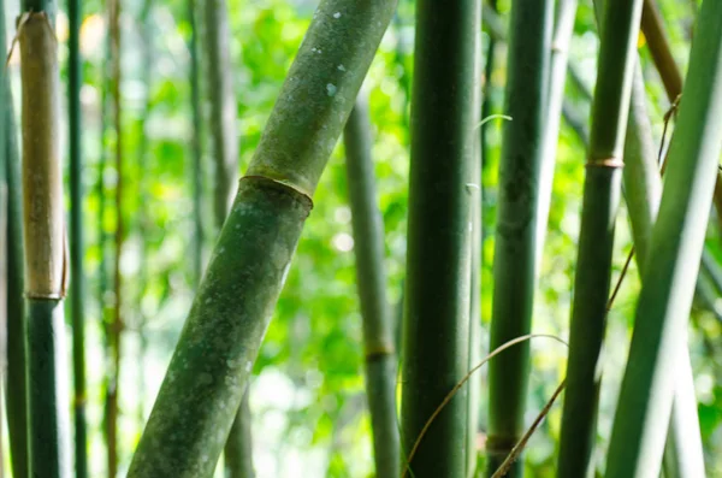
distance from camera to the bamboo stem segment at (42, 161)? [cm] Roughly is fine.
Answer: 113
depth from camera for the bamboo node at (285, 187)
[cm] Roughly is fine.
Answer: 94
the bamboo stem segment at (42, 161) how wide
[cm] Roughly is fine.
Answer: 3
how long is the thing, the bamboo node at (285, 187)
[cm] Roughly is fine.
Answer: 5
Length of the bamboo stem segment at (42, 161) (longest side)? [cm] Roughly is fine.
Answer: 25
